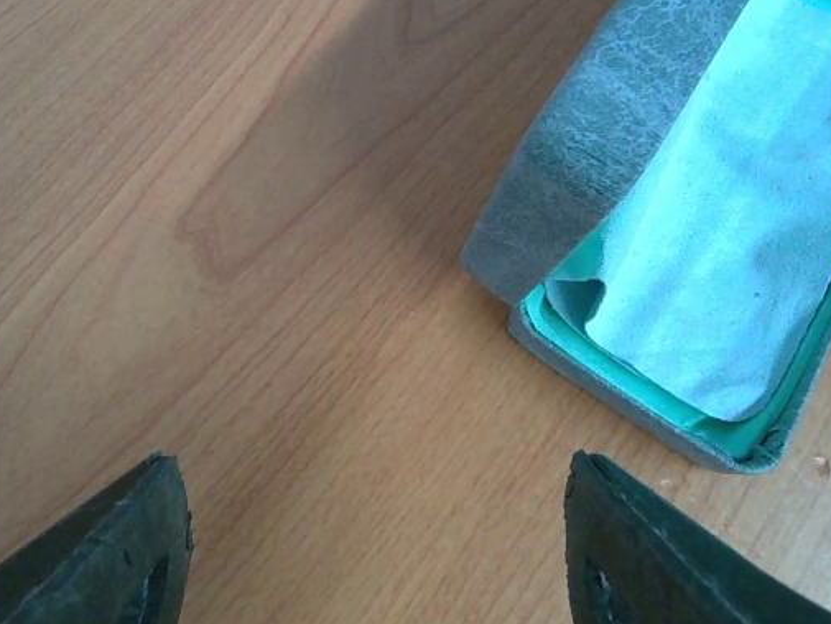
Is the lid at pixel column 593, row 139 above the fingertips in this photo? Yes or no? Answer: Yes.
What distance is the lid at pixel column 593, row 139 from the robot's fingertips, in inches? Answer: Approximately 2.4 in.
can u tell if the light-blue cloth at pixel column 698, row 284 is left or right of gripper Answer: Should be right.
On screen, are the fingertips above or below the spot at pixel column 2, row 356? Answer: In the shot, the fingertips are below the spot at pixel column 2, row 356.
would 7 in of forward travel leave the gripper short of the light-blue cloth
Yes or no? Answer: No.
